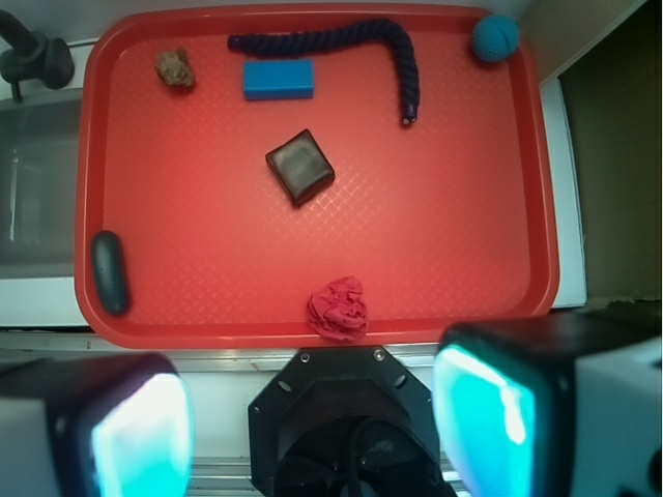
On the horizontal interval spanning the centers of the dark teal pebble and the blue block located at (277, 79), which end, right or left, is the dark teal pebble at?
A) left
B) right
A
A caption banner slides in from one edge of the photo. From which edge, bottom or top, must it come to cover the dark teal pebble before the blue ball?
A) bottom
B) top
A
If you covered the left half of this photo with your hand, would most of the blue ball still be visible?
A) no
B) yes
B
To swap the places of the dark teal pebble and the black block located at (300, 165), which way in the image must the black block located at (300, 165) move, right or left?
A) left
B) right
A
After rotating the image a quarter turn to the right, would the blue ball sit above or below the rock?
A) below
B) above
A
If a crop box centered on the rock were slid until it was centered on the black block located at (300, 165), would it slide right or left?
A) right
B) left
A
